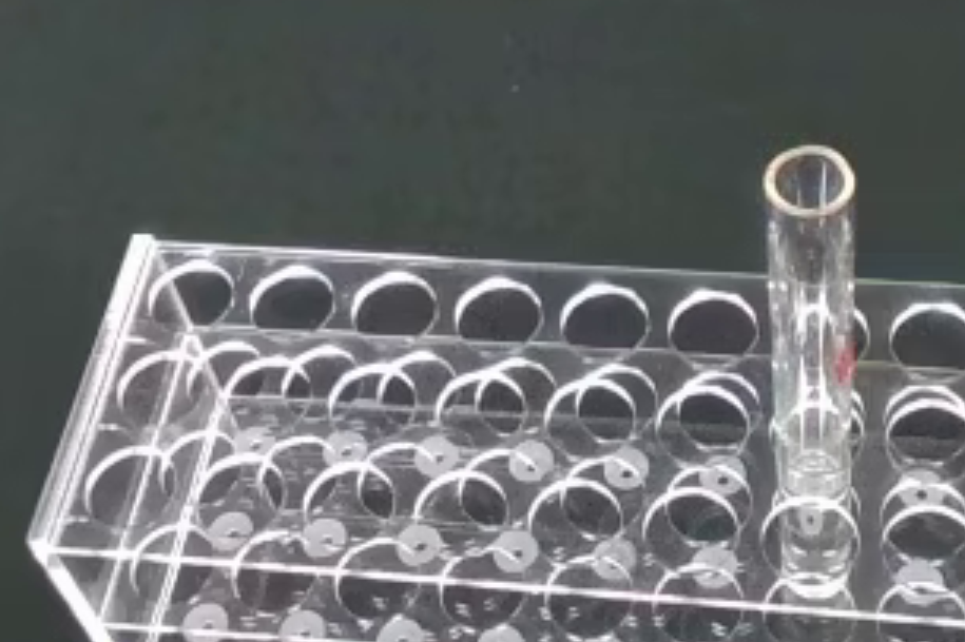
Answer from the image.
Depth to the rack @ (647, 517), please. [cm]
44.5

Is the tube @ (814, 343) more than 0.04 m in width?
nope

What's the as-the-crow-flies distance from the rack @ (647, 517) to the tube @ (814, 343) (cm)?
9.0

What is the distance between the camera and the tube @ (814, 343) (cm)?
37.4

